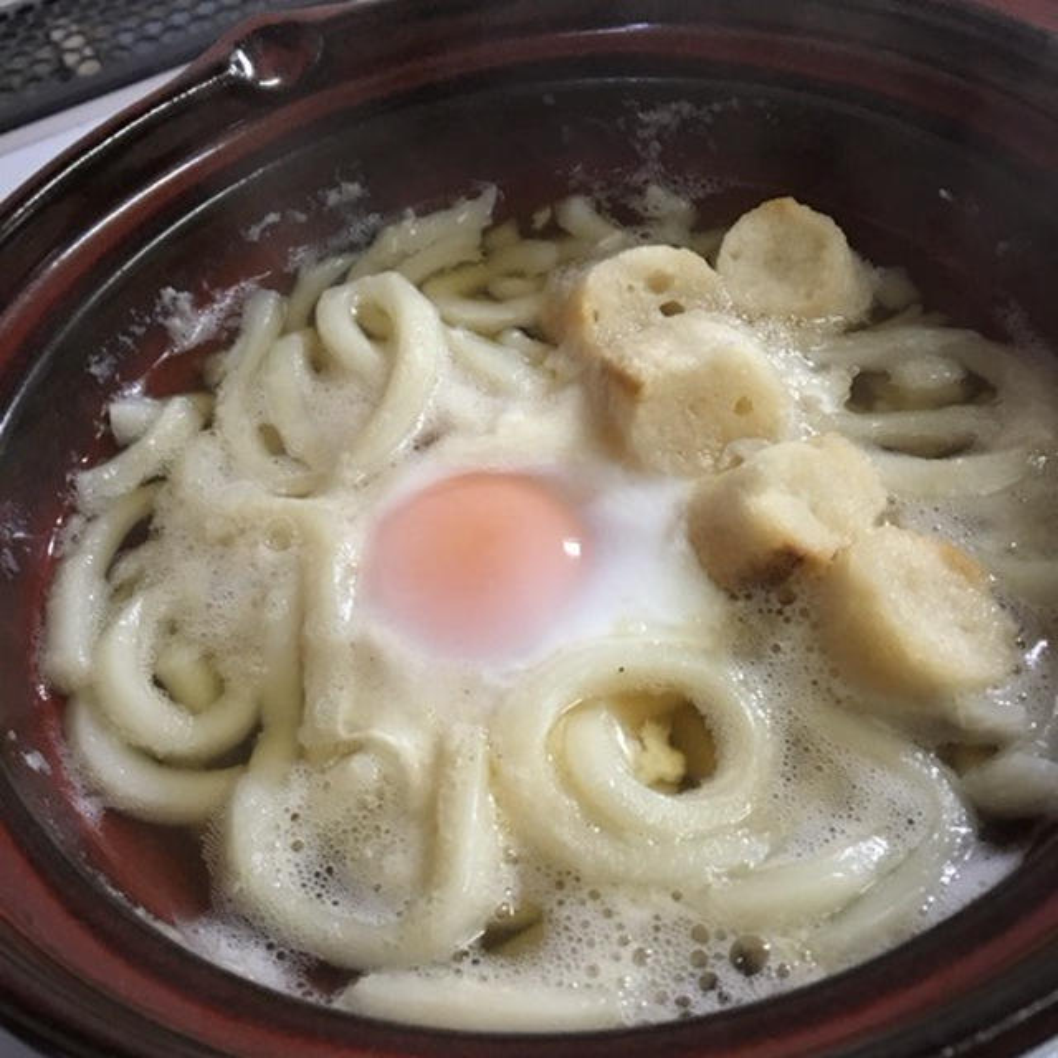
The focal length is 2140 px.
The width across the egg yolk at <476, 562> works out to 0.04 m.
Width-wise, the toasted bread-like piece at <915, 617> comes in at 0.03 m.
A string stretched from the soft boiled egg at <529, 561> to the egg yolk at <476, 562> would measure 0.01 m.
